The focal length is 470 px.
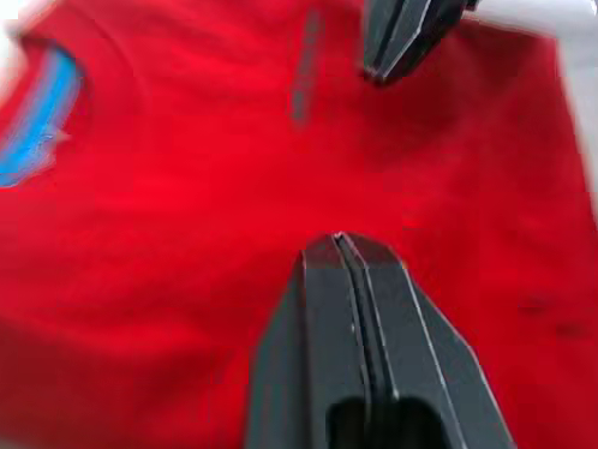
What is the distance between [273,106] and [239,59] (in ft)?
0.103

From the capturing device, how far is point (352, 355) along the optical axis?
0.060 metres

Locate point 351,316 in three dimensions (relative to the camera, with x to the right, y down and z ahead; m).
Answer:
(0.007, 0.012, 0.065)

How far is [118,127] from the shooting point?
161mm

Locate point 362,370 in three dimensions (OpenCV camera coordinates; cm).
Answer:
(0.8, 1.8, 5.9)

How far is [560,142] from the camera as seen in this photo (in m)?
0.185

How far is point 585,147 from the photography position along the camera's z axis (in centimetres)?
19.8

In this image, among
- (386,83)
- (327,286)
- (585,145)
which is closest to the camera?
(327,286)

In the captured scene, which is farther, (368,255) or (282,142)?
(282,142)

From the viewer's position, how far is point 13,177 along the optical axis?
14.4 cm

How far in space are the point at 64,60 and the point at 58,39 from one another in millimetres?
12

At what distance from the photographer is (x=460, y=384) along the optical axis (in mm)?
59

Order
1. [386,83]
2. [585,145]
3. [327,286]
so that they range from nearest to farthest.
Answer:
[327,286], [386,83], [585,145]

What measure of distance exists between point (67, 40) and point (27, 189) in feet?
0.275

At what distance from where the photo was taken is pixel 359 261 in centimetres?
7.5

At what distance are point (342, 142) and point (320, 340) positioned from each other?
0.340 ft

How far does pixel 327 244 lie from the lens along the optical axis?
0.271 ft

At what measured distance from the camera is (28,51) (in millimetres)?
191

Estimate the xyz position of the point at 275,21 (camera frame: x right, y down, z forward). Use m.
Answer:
(-0.010, -0.087, 0.197)

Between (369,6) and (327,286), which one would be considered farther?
(369,6)

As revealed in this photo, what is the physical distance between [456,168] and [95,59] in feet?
0.464

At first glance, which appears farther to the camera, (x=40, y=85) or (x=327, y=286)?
(x=40, y=85)

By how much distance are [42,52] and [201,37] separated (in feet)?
0.218
